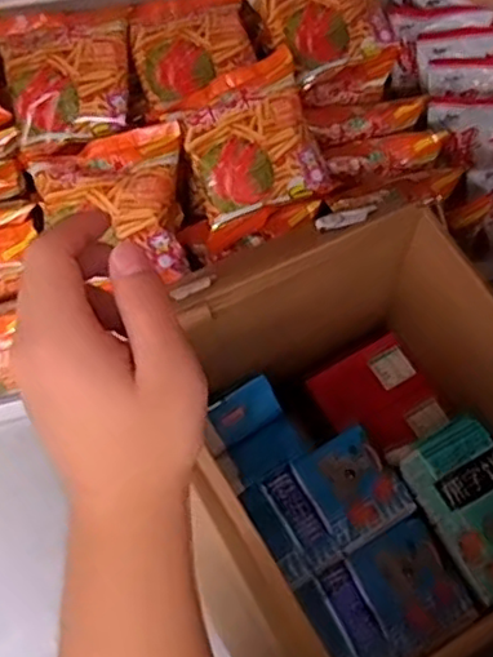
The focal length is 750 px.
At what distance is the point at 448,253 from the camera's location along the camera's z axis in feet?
1.83

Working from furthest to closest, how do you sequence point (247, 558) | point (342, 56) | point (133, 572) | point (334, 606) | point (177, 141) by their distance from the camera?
1. point (342, 56)
2. point (177, 141)
3. point (334, 606)
4. point (247, 558)
5. point (133, 572)

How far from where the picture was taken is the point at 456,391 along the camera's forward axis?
66.7cm

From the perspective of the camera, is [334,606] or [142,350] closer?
[142,350]

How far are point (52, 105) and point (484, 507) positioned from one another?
0.52 m

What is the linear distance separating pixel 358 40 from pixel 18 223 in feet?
1.26

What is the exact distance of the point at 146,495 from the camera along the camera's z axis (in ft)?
1.07

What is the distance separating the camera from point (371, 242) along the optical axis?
1.857 feet

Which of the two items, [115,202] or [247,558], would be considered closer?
[247,558]

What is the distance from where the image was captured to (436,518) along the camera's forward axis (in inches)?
24.54

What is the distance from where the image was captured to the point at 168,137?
0.66m

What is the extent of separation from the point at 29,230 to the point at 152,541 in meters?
0.44

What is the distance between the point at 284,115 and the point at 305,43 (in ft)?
0.38

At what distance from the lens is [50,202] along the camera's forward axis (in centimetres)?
65.5

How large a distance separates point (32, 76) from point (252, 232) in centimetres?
25.1

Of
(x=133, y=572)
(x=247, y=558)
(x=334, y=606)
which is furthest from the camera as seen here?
(x=334, y=606)

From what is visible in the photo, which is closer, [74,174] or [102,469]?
[102,469]

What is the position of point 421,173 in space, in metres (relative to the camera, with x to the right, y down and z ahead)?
(0.175, -0.155, 0.724)

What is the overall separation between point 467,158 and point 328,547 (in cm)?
43.1

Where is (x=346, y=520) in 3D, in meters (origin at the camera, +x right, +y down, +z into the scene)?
(0.082, 0.152, 0.623)

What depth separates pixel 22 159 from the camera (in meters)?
0.71

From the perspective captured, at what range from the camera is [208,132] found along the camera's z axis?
26.33 inches

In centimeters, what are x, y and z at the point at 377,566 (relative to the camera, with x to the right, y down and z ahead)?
(10.5, 18.4, 61.0)
